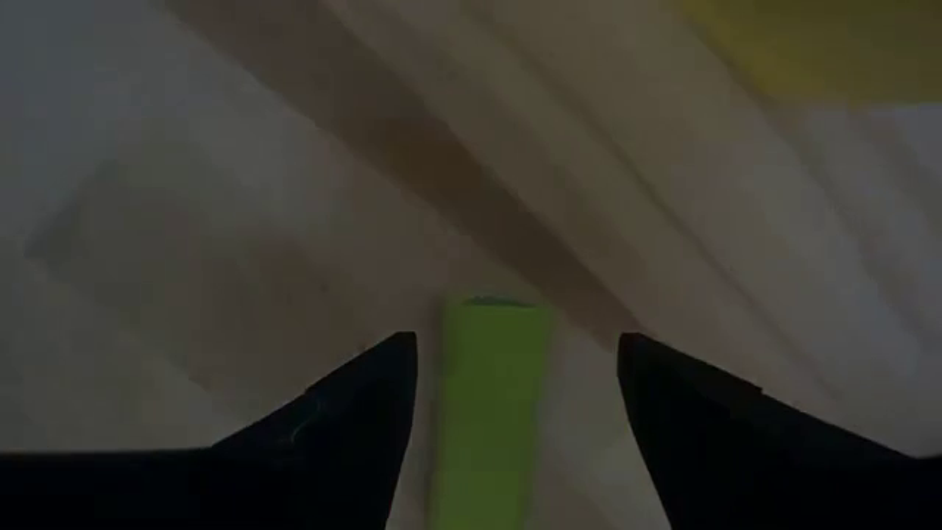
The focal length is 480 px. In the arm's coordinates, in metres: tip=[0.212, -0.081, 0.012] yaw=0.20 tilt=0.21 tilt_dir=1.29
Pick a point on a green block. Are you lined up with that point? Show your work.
Green block: pixel (490, 398)
Spot straight below the gripper: (507, 323)
Error right in the image ≈ -0.004 m
Error up in the image ≈ -0.022 m
Image right, in the arm's axes = (cos(yaw), sin(yaw)) = (cos(0.20), sin(0.20)) = (0.980, 0.199)
Image up, in the arm's axes = (-sin(yaw), cos(yaw)) = (-0.199, 0.980)
Move = error right · image right + error up · image up = -0.004 · (0.980, 0.199) + (-0.022) · (-0.199, 0.980) = (0.000, -0.022) m
New position = tip + move = (0.212, -0.081) + (0.000, -0.022) = (0.212, -0.103) m
Distance to move = √(0.000² + (-0.022)²) = 0.022 m
Lined up (within 0.02 m)? 0.022 ≥ 0.02, so no
